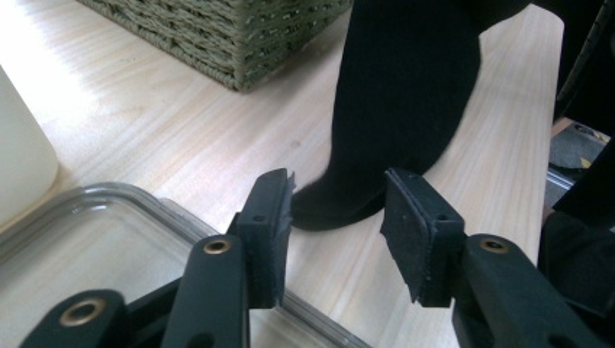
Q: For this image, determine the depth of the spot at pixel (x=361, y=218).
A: 16.7 cm
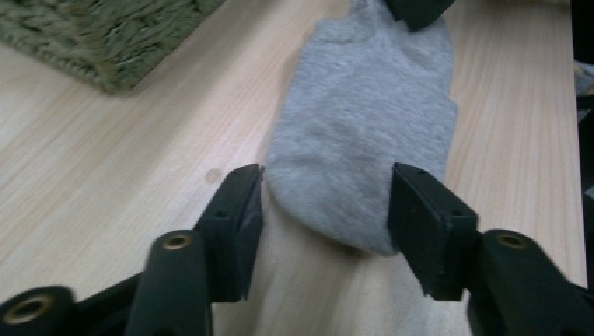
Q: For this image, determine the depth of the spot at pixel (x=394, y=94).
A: 13.6 cm
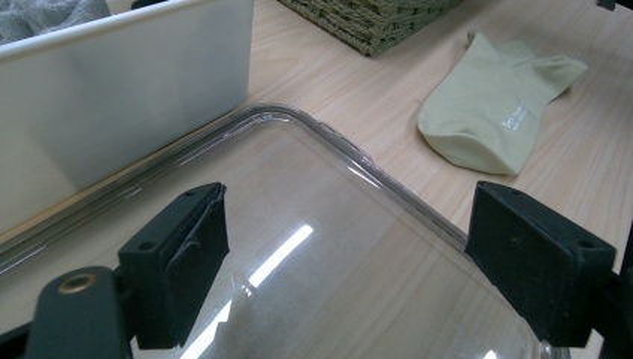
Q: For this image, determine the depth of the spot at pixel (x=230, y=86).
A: 17.7 cm
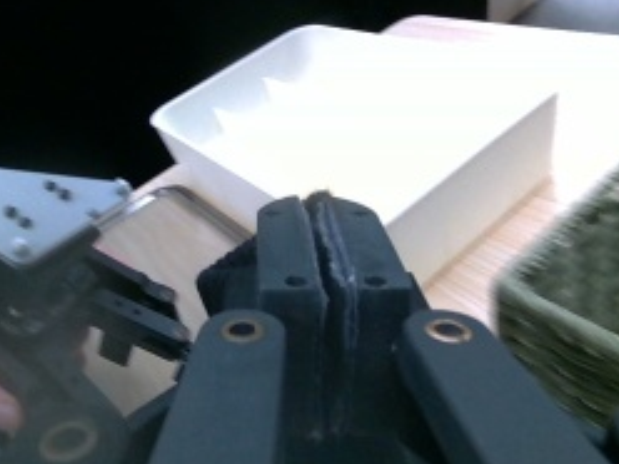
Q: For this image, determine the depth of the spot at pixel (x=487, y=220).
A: 36.1 cm
